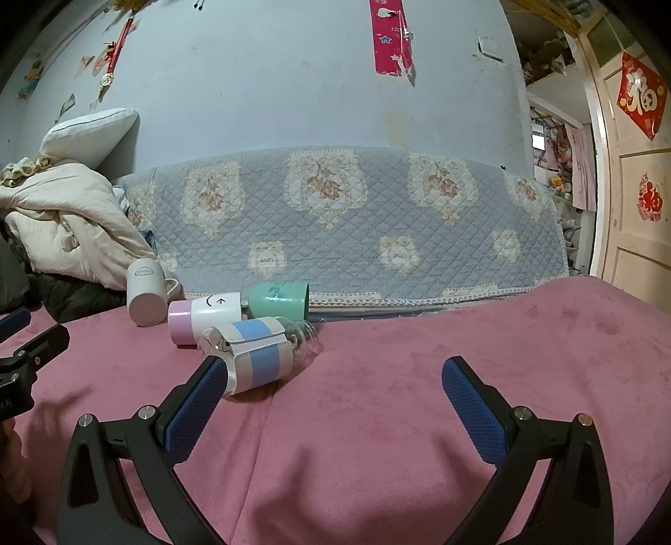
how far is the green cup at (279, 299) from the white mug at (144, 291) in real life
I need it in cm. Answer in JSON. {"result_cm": 22}
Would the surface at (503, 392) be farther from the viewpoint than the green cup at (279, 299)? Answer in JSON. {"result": false}
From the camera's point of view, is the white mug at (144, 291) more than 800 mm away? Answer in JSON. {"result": false}
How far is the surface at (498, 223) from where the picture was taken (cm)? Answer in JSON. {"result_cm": 54}
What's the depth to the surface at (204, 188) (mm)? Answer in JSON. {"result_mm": 573}
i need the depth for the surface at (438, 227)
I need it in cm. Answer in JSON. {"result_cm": 55}
